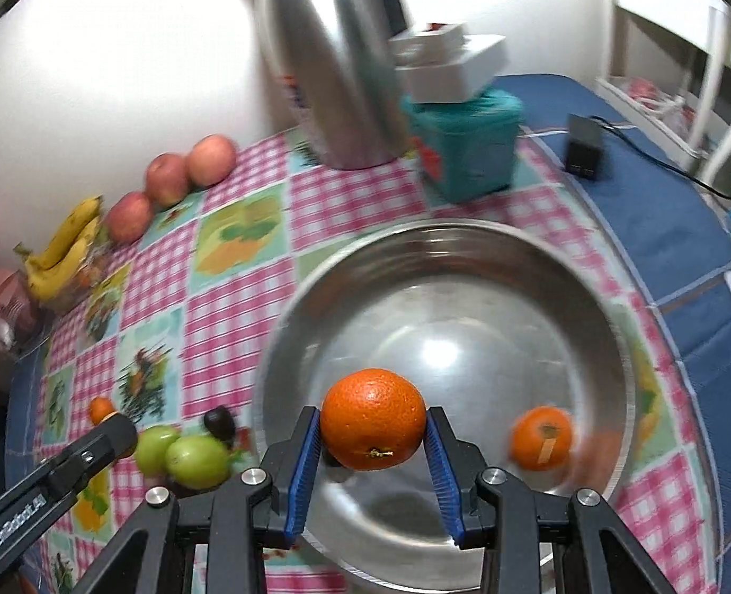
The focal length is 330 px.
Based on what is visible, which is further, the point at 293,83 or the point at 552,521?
the point at 293,83

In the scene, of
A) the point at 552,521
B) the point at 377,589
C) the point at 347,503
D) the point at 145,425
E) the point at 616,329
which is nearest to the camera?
the point at 552,521

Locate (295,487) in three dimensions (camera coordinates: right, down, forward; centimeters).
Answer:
(-1.8, 4.9, 7.3)

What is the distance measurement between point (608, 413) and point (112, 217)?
0.585 metres

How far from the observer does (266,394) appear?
0.628 feet

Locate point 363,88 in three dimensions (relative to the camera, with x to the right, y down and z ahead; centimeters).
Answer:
(-0.2, -19.0, 25.1)

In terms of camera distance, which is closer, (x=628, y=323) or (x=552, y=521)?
(x=552, y=521)

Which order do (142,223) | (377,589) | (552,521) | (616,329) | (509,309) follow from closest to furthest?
(552,521), (377,589), (616,329), (509,309), (142,223)

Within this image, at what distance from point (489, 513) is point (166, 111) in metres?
0.529

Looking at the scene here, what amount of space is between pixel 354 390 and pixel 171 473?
15.6 centimetres

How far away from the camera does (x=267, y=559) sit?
6.29 inches

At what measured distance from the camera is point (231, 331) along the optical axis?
25.9 cm

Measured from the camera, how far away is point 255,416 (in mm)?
181

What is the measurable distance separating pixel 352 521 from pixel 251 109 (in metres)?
0.482

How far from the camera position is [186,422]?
228mm

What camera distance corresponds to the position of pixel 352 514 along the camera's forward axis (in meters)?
0.164

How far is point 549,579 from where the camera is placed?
0.109 m

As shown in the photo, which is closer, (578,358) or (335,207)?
(578,358)

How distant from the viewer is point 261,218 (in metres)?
0.318

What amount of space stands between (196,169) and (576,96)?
53.9 cm

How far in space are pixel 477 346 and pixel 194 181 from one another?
0.407m

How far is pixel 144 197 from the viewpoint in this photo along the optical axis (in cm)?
38.5

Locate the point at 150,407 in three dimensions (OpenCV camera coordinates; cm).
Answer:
(-20.5, 9.8, 24.6)
